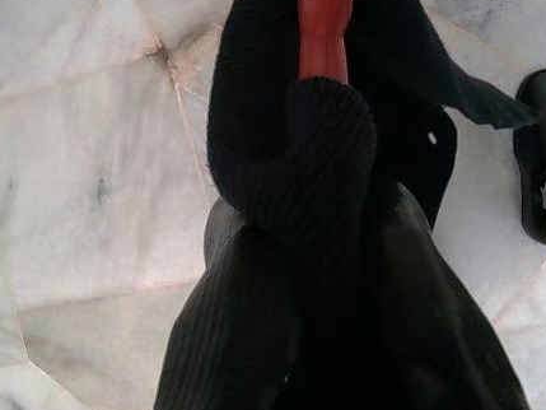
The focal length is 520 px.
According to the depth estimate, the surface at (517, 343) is 64.7 centimeters from the camera.
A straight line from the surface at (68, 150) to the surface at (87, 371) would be 33.4 centimeters long.
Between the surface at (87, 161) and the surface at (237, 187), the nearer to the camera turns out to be the surface at (237, 187).
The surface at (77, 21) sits 69.8 centimeters from the camera.
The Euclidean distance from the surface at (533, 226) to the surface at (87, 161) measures 58.6 centimeters.
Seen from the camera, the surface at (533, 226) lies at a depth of 58.6 centimeters.
